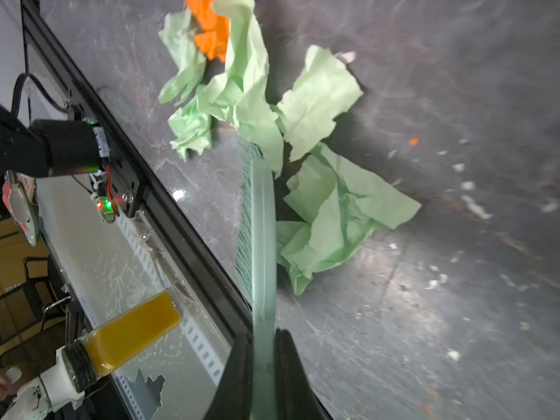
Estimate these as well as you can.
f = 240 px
Query: Give me the depth of point (499, 96). Answer in cm.
Result: 10.8 centimeters
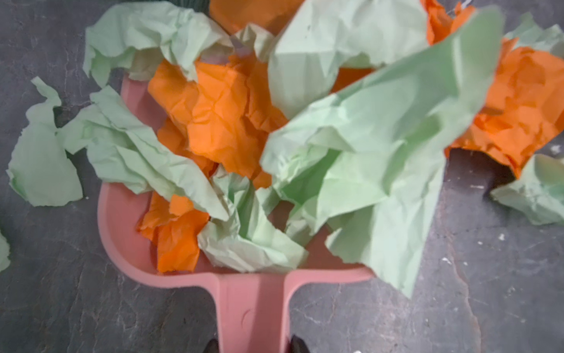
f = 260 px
Query: Give me the depth of point (120, 283). Answer in cm.
Result: 13.3 centimeters
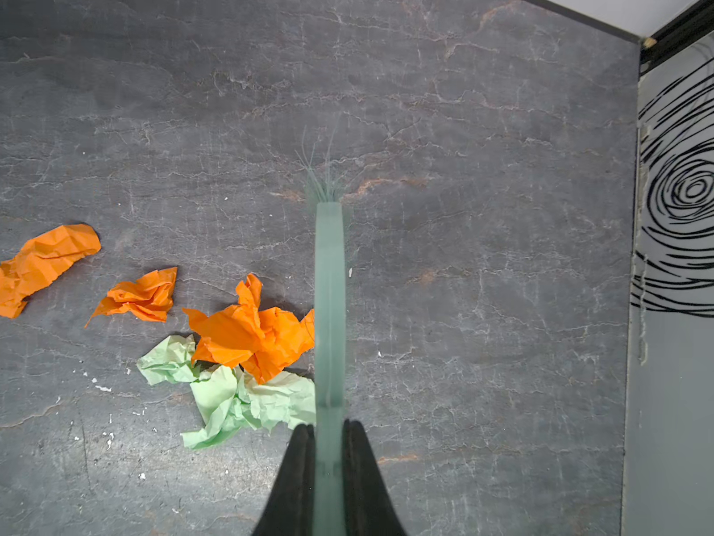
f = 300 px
Query: Give me the depth of point (577, 143). Answer in cm.
Result: 40.3 centimeters
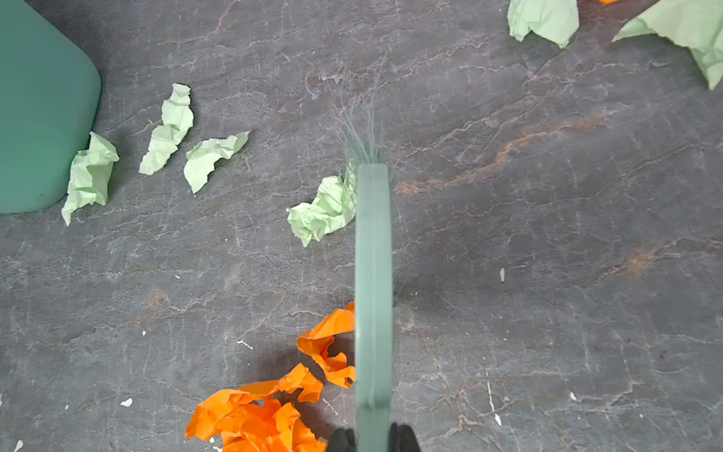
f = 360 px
Query: Give me the depth of point (172, 391). Answer in cm.
Result: 29.4 centimeters
